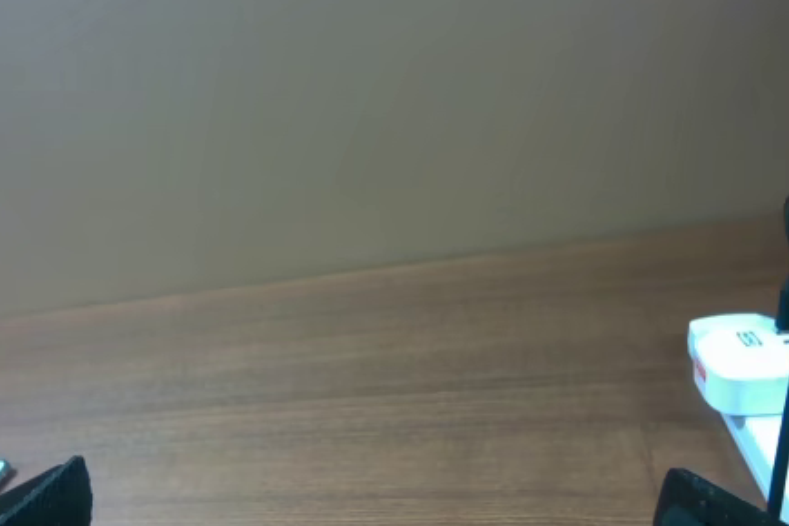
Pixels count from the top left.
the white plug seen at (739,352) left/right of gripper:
Right.
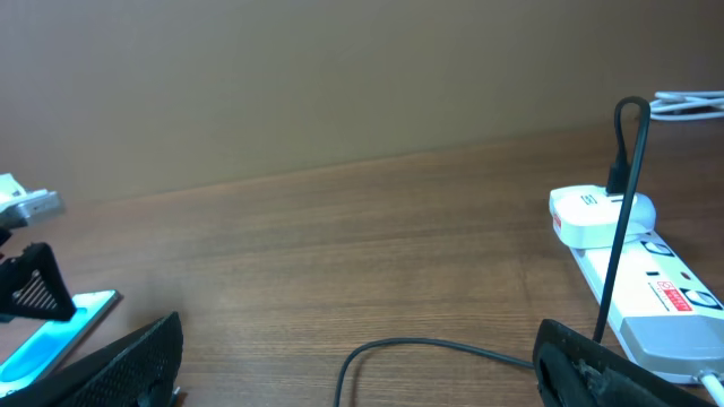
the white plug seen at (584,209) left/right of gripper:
Right.
